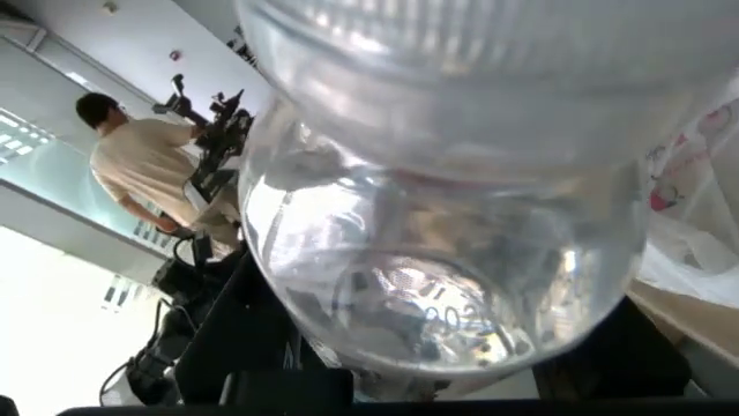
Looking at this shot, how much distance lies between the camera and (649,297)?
0.47 metres

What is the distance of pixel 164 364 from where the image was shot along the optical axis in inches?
22.87

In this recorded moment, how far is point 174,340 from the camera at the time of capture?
1.920 ft

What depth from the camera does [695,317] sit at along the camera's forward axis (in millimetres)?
430

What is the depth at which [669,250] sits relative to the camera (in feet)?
1.50
